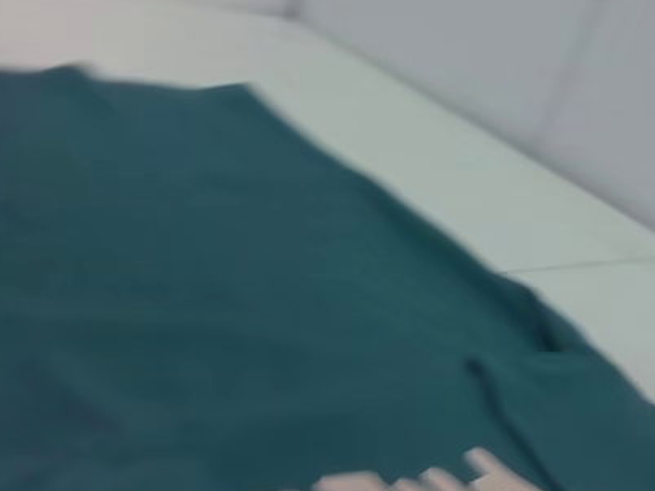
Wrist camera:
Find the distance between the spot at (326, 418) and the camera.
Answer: About 44.3 cm from the camera.
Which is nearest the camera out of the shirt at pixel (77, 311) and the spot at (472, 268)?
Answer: The shirt at pixel (77, 311), by the look of it.
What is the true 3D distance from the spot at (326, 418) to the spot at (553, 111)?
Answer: approx 62.2 cm
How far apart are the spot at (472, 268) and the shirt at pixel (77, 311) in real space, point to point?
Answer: It comes to 28.3 cm.
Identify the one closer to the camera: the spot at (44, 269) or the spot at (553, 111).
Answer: The spot at (44, 269) is nearer the lens.
